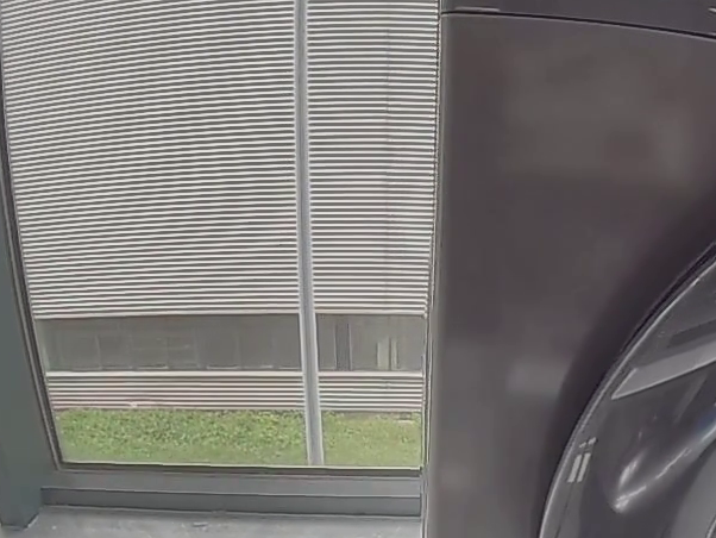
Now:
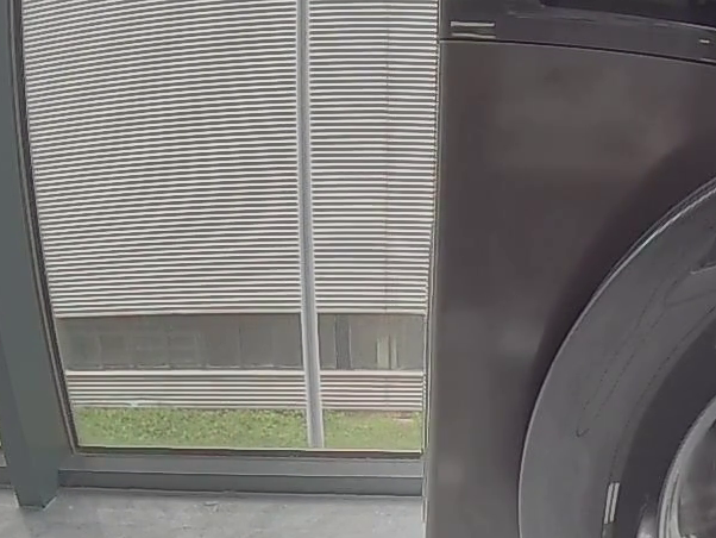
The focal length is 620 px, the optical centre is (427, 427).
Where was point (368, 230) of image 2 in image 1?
[367, 229]
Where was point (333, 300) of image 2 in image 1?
[332, 300]
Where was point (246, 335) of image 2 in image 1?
[245, 335]
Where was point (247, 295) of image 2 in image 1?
[245, 295]
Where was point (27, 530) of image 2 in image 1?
out of view
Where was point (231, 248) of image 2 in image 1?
[220, 255]
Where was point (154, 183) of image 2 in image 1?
[138, 187]
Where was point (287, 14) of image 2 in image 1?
[278, 6]
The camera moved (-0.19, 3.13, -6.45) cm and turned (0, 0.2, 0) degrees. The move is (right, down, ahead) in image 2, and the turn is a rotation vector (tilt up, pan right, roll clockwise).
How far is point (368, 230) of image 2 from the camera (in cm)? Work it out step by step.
Same point in image 1: (367, 229)
Lens distortion: small
Without the rotation = (367, 229) rotated by (0, -0.2, 0) degrees = (365, 229)
Disparity in x = 365 − 368 = -3 px, too small to triangulate
Estimated depth ≈ 106.9 cm
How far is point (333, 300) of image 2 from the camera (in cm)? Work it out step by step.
Same point in image 1: (332, 300)
Lens distortion: small
Without the rotation = (332, 300) rotated by (0, -0.2, 0) degrees = (330, 300)
Disparity in x = 330 − 333 = -3 px, too small to triangulate
Estimated depth ≈ 112.6 cm
